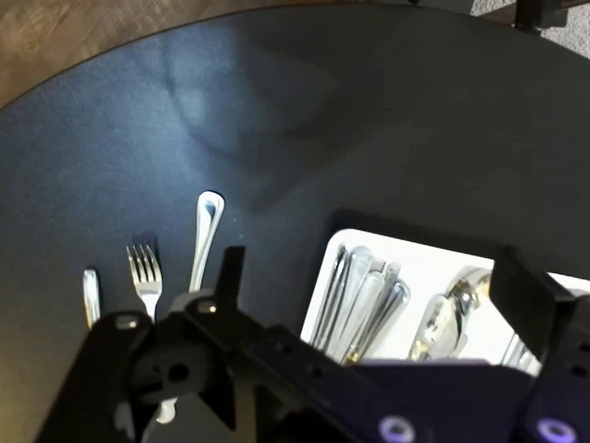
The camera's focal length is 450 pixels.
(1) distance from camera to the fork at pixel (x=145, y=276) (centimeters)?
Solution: Around 40.1 centimetres
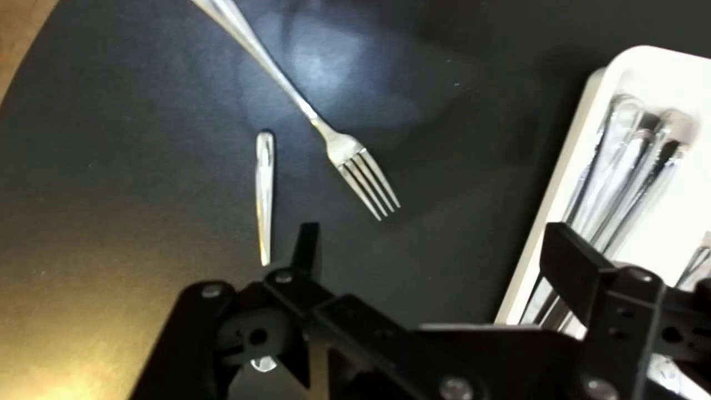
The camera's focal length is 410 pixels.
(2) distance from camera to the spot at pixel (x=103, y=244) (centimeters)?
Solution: Around 31.7 centimetres
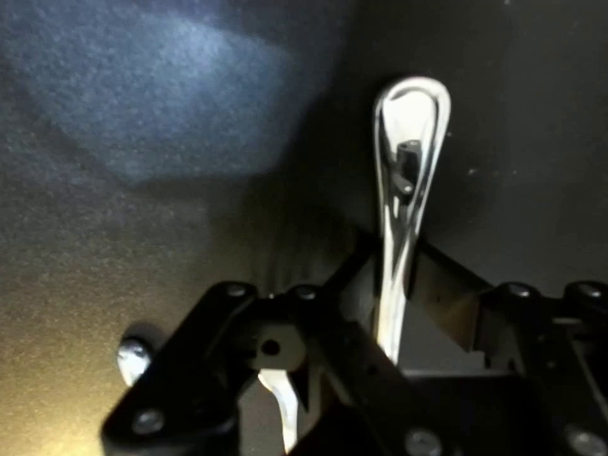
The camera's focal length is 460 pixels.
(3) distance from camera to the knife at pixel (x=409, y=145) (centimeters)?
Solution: Around 14.3 centimetres
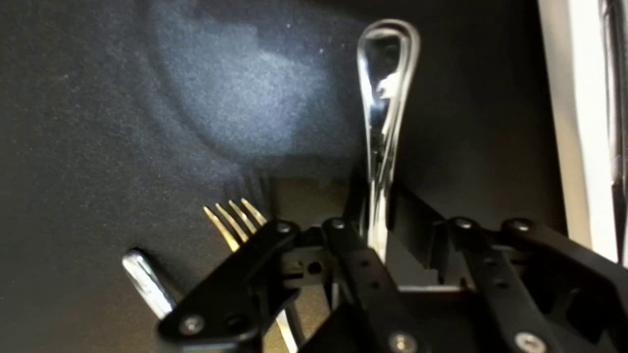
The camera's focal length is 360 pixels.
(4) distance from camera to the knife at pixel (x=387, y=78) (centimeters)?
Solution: Around 15.0 centimetres
